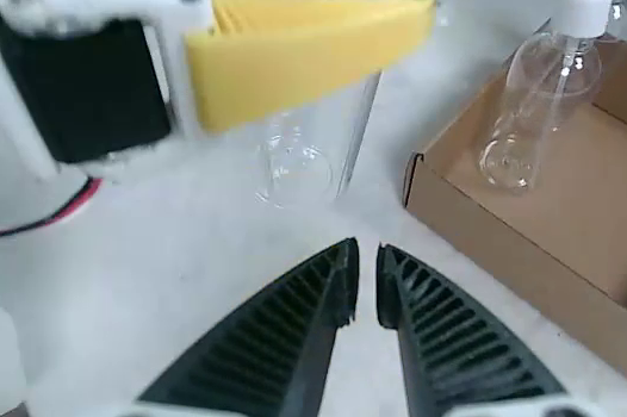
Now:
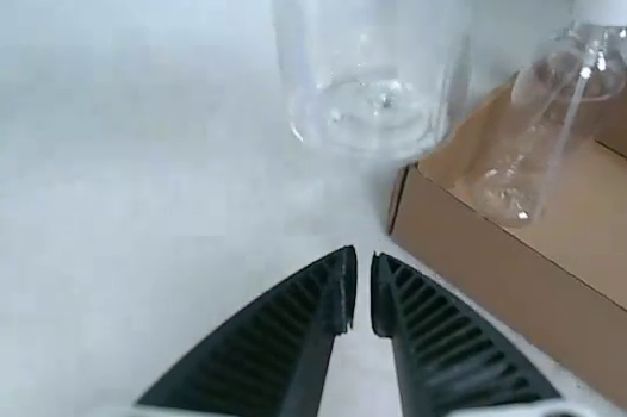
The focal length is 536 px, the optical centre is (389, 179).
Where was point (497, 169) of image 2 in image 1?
[498, 140]
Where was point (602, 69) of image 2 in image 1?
[580, 68]
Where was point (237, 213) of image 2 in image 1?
[273, 193]
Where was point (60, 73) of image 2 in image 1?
hidden
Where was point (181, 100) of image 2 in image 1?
hidden
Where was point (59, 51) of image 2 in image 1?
hidden
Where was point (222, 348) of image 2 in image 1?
on the gripper
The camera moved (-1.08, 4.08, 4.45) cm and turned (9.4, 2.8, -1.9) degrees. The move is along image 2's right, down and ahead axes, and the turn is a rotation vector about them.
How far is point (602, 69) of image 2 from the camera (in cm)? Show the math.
Match in image 1: (580, 68)
Lens distortion: small
Without the rotation = (580, 68) rotated by (-9.4, -2.8, 1.9) degrees = (550, 164)
Parallax in y = 164 − 69 = 95 px
Pixels from centre = 164 − 179 = -15 px
Depth = (focal length × move down − pixels from centre × move ahead) / parallax = (536 × 4.08 − (-15) × 4.45) / 95 = (2186.88 − (-66.75)) / 95 = 2253.63 / 95 = 23.7 cm
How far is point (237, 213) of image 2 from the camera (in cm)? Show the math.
Match in image 1: (273, 193)
Lens distortion: small
Without the rotation = (273, 193) rotated by (-9.4, -2.8, 1.9) degrees = (241, 278)
Parallax in y = 278 − 213 = 65 px
Pixels from centre = 278 − 179 = 99 px
Depth = (focal length × move down − pixels from centre × move ahead) / parallax = (536 × 4.08 − 99 × 4.45) / 65 = (2186.88 − 440.55) / 65 = 1746.33 / 65 = 26.9 cm
